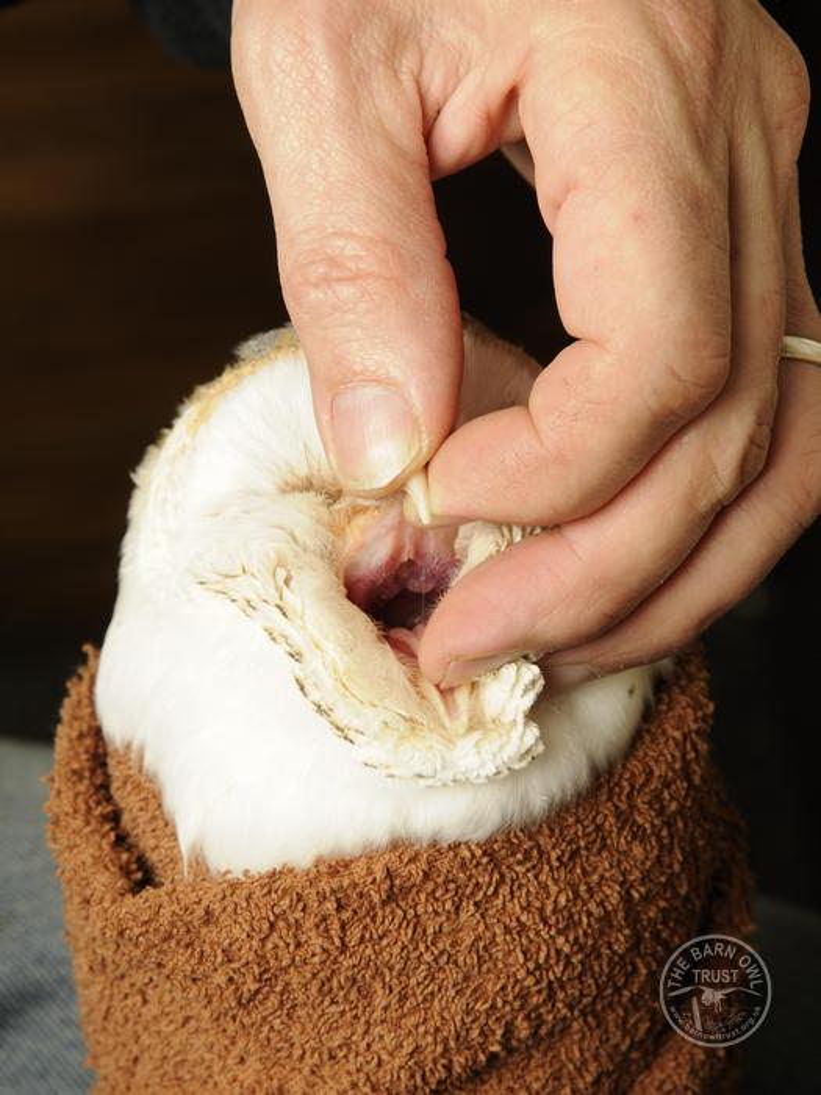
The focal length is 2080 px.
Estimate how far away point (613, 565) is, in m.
0.392
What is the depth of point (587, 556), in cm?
39.1
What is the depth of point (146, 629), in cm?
40.3
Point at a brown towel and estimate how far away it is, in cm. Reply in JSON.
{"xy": [405, 937], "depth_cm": 37.1}
